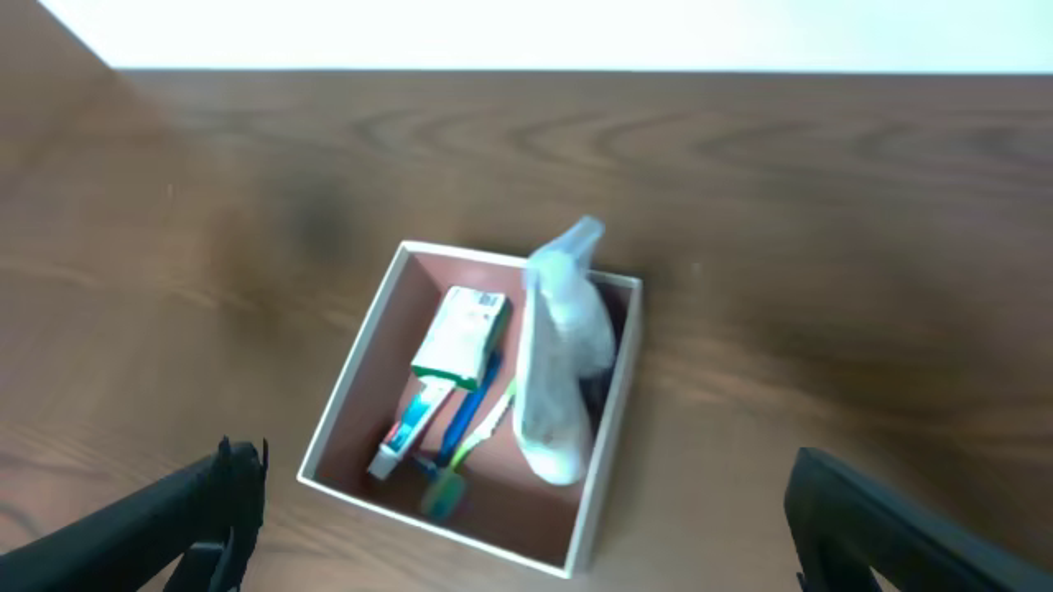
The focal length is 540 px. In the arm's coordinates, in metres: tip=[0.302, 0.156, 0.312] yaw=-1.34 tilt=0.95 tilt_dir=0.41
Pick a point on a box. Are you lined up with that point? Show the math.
Box: pixel (496, 525)
Spot straight below the gripper: (636, 561)
Error right in the image ~ -0.099 m
Error up in the image ~ 0.024 m
Image right, in the arm's axes = (cos(yaw), sin(yaw)) = (cos(-1.34), sin(-1.34)) = (0.229, -0.973)
Image up, in the arm's axes = (-sin(yaw), cos(yaw)) = (0.973, 0.229)
Move = error right * image right + error up * image up = -0.099 * (0.229, -0.973) + 0.024 * (0.973, 0.229) = (0.001, 0.102) m
Goal = tip + move = (0.302, 0.156) + (0.001, 0.102) = (0.303, 0.258) m
Distance to move = sqrt(0.001**2 + 0.102**2) = 0.102 m
Lined up (within 0.02 m)? 0.102 >= 0.02, so no
